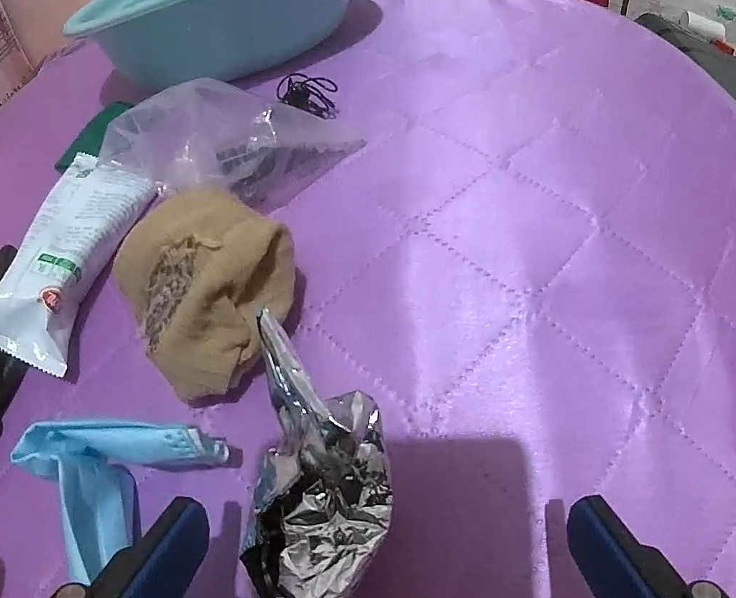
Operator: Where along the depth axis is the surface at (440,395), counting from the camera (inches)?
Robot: Roughly 5.7 in
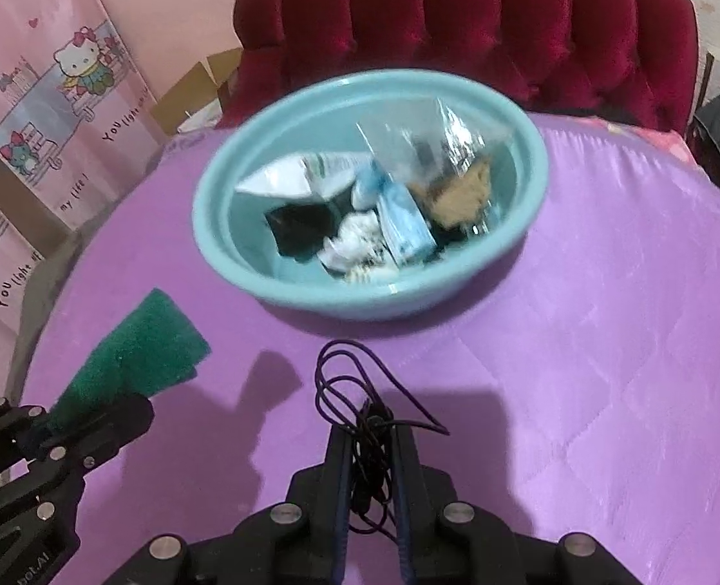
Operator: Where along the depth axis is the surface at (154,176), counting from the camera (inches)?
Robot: Roughly 19.4 in
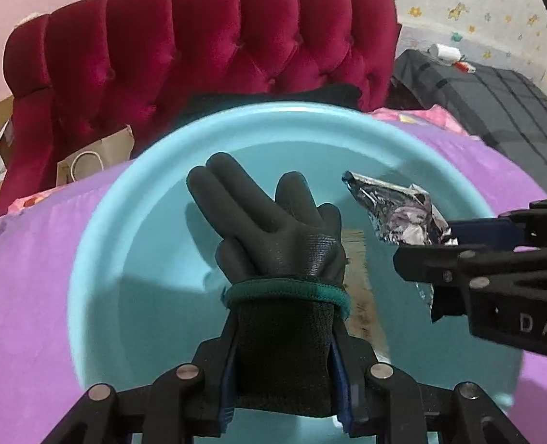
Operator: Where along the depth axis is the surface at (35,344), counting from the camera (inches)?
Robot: Roughly 7.1 in
